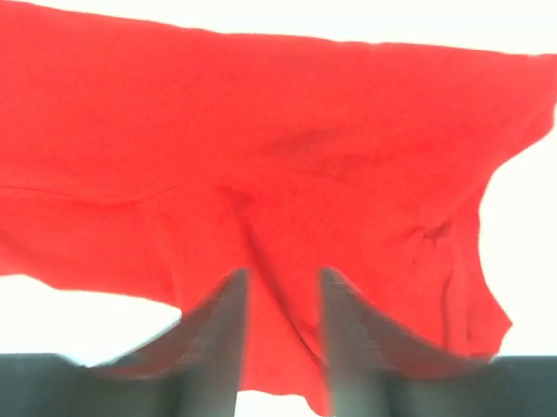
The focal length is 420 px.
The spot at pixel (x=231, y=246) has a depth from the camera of twenty-eight centimetres.
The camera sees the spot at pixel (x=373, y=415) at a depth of eight centimetres.
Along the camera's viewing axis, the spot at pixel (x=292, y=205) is twenty-seven centimetres out.
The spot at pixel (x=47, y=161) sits twenty-eight centimetres from the camera.
